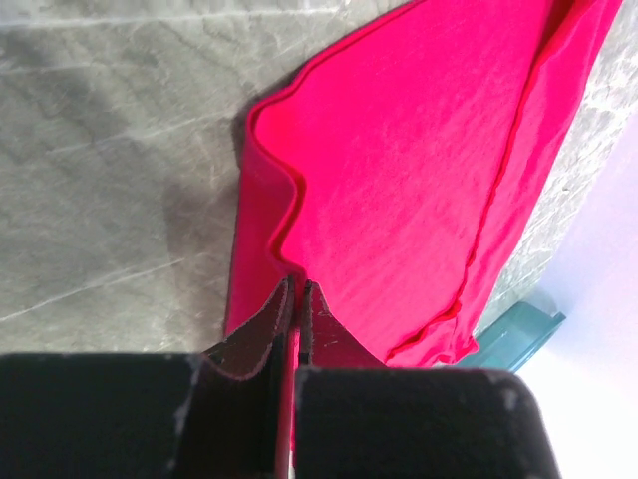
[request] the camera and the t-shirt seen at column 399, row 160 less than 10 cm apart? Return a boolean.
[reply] false
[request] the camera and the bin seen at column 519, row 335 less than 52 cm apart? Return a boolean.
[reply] false
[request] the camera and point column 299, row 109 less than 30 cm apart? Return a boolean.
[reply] true
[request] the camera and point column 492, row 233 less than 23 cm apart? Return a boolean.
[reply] false
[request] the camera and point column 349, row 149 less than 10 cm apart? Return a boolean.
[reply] false
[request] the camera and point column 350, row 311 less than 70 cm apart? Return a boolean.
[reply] true
